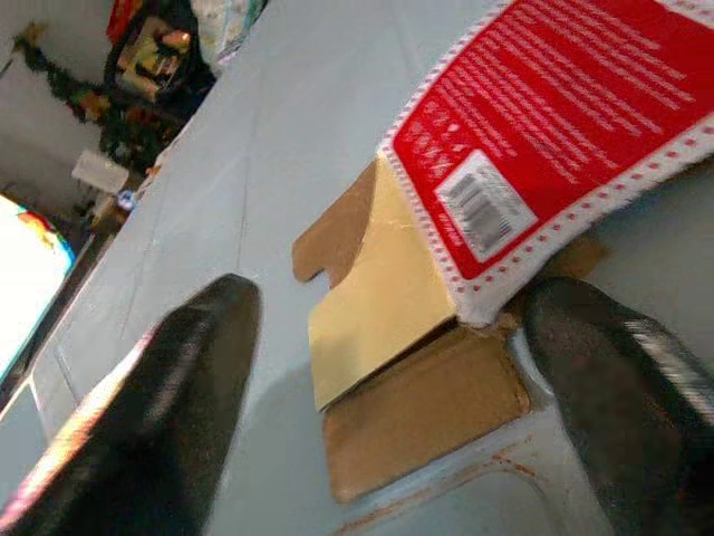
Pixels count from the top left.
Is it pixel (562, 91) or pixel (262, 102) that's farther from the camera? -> Pixel (262, 102)
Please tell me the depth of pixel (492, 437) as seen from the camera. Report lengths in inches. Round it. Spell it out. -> Four inches
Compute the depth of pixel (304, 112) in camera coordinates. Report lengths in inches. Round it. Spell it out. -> Ten inches
